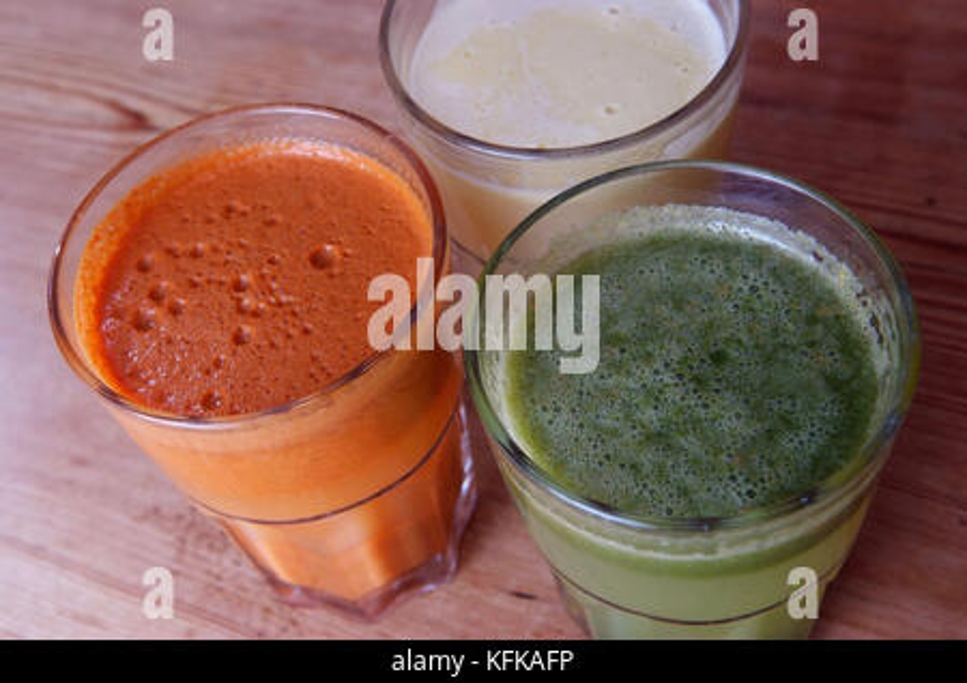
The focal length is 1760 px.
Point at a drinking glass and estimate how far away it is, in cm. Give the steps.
Position in the image: (321, 449)
Edges: (170, 132), (398, 596)
Span in the image = sqrt((398 - 170)^2 + (596 - 132)^2) = 517 px
Physical span ≈ 11.9 cm
Depth = focal length * physical span / span in the image = 1760 * 11.9 / 517 = 40.5 cm
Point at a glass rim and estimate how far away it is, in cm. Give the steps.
Position in the image: (757, 512)
Edges: (469, 383), (916, 353)
Span in the image = sqrt((916 - 469)^2 + (383 - 353)^2) = 448 px
Physical span ≈ 8.8 cm
Depth = focal length * physical span / span in the image = 1760 * 8.8 / 448 = 34.6 cm
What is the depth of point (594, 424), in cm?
37.6
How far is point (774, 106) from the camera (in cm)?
50.4
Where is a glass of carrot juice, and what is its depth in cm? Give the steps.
Position in the image: (278, 346)
Edges: (175, 132), (394, 596)
Span in the image = sqrt((394 - 175)^2 + (596 - 132)^2) = 513 px
Physical span ≈ 11.7 cm
Depth = focal length * physical span / span in the image = 1760 * 11.7 / 513 = 40.1 cm
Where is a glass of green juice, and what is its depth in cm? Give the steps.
Position in the image: (701, 398)
Edges: (671, 634), (727, 166)
Span in the image = sqrt((727 - 671)^2 + (634 - 166)^2) = 471 px
Physical span ≈ 10.1 cm
Depth = focal length * physical span / span in the image = 1760 * 10.1 / 471 = 37.7 cm
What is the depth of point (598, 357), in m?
0.387
